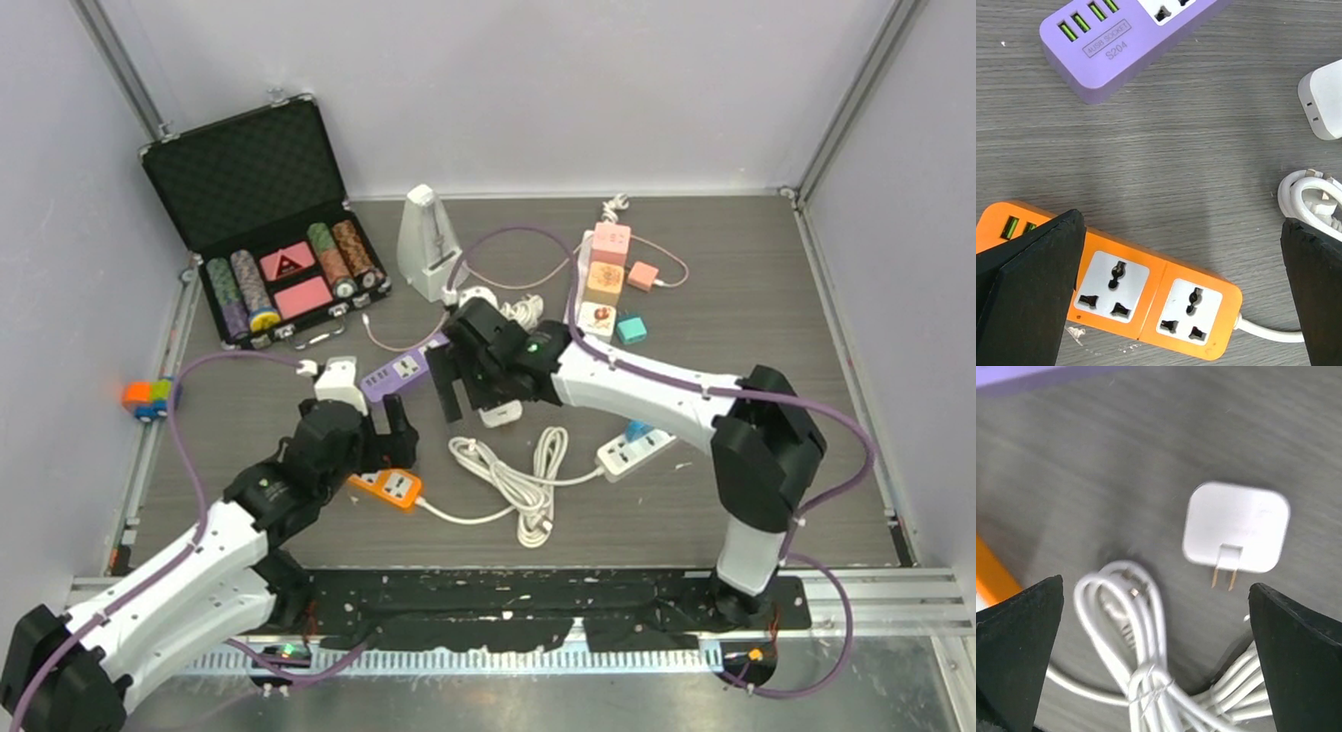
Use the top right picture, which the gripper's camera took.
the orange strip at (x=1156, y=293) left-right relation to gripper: Left.
